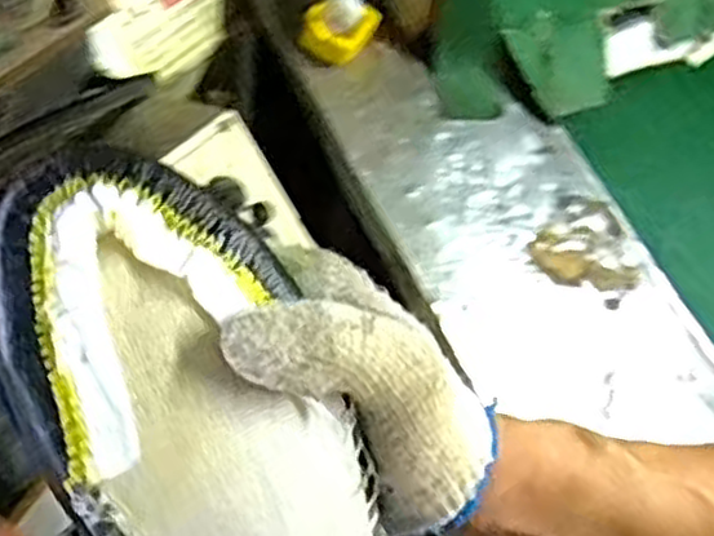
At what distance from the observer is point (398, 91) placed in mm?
938

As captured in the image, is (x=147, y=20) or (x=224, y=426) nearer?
(x=224, y=426)

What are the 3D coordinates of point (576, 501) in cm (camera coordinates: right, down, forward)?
(8.1, 8.5, 35.0)

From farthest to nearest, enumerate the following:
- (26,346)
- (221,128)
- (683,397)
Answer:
(683,397)
(221,128)
(26,346)

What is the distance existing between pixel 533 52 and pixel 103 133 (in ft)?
1.514

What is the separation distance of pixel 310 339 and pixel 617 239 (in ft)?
2.303

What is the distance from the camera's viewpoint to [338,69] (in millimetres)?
952

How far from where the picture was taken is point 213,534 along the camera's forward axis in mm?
279

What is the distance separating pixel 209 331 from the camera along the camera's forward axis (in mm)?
275

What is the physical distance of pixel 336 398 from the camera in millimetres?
294

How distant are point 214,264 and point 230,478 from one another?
65 mm

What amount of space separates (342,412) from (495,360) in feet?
1.961

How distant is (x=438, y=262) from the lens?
2.941 ft

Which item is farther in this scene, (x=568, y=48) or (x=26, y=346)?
(x=568, y=48)

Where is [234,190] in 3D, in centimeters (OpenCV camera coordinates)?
(-11.3, -7.2, 79.4)

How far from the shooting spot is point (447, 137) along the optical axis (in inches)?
36.83

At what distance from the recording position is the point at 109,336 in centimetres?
26.5

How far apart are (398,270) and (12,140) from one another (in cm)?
41.3

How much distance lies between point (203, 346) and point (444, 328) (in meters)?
0.614

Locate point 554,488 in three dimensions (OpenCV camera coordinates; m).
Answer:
(0.072, 0.080, 0.348)

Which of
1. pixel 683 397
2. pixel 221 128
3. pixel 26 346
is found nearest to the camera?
pixel 26 346

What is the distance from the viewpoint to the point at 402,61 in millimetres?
947
